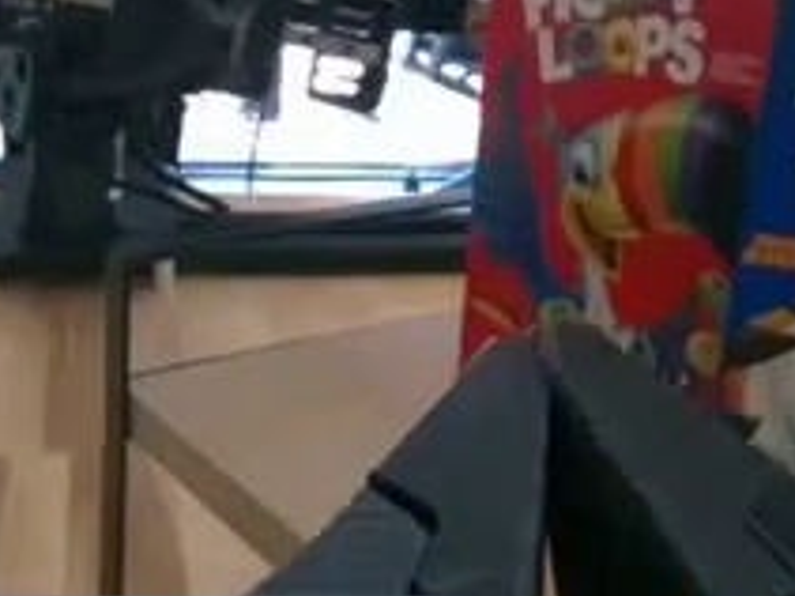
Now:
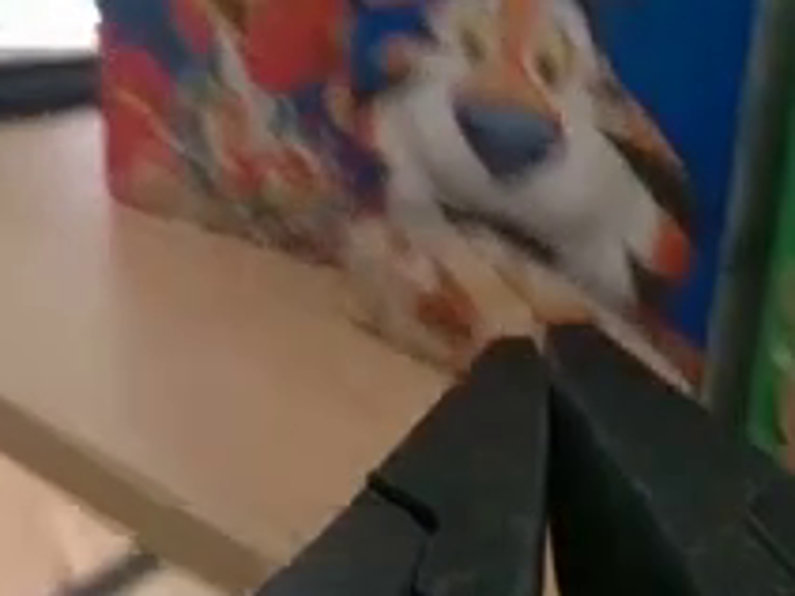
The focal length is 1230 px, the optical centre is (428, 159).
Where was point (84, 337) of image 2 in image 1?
hidden
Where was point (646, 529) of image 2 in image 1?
on the gripper
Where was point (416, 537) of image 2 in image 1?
on the gripper
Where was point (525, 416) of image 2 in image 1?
on the gripper
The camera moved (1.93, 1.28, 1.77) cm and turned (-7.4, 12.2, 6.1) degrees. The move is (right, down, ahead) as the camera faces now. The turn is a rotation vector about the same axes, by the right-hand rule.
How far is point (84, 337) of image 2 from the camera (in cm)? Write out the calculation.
Same point in image 1: hidden, so can't triangulate
Estimated depth ≈ 21.6 cm
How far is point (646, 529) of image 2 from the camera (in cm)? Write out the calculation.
Same point in image 1: it moves with the camera, so can't triangulate
Estimated depth ≈ 7.0 cm
